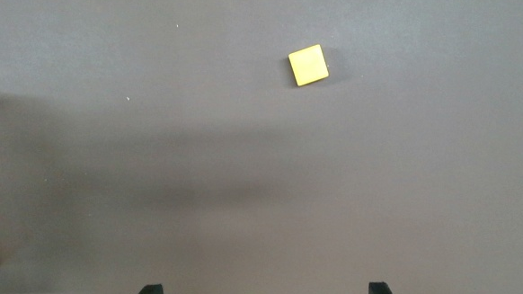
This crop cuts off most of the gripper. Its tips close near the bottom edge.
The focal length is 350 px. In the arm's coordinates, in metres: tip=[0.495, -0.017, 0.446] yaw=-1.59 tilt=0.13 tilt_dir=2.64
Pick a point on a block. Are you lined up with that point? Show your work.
Block: pixel (308, 64)
Going straight down, the gripper lands at: (296, 136)
Gap right in the image ≈ 0.021 m
Gap up in the image ≈ 0.119 m
Image right, in the arm's axes = (cos(yaw), sin(yaw)) = (cos(-1.59), sin(-1.59)) = (-0.019, -1.000)
Image up, in the arm's axes = (-sin(yaw), cos(yaw)) = (1.000, -0.019)
Move = gap right × image right + gap up × image up = 0.021 × (-0.019, -1.000) + 0.119 × (1.000, -0.019) = (0.119, -0.023) m
New position = tip + move = (0.495, -0.017) + (0.119, -0.023) = (0.614, -0.040) m
Distance to move = √(0.119² + (-0.023)²) = 0.121 m
Lined up (within 0.02 m)? 0.121 ≥ 0.02, so no
